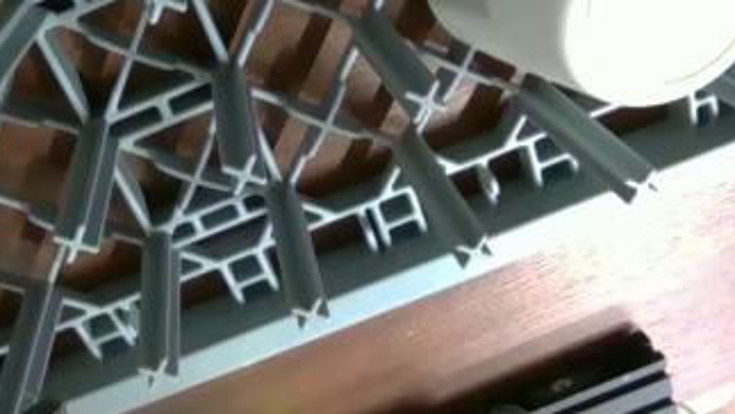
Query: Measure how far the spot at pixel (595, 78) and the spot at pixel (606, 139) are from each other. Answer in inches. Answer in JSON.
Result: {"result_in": 2.2}
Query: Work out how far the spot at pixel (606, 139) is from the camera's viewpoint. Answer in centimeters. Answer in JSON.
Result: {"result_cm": 24.6}
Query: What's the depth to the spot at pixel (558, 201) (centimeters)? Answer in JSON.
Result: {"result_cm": 30.9}
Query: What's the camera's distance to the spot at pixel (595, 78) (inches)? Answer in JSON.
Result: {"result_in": 7.6}
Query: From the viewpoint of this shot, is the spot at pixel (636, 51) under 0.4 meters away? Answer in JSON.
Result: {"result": true}
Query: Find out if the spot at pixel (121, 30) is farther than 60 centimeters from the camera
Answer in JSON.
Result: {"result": false}
